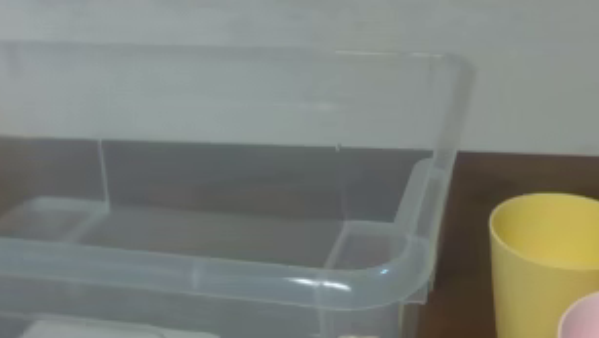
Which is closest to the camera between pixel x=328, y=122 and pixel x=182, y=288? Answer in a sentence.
Pixel x=182, y=288 is closer.
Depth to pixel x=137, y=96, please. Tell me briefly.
Looks like 50.1 centimeters.
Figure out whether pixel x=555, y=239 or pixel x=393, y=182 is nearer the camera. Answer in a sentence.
I'd say pixel x=555, y=239.
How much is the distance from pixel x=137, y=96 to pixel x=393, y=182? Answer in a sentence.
I'd say 20.1 centimeters.
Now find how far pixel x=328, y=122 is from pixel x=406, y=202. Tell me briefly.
Somewhere around 22.3 centimeters.
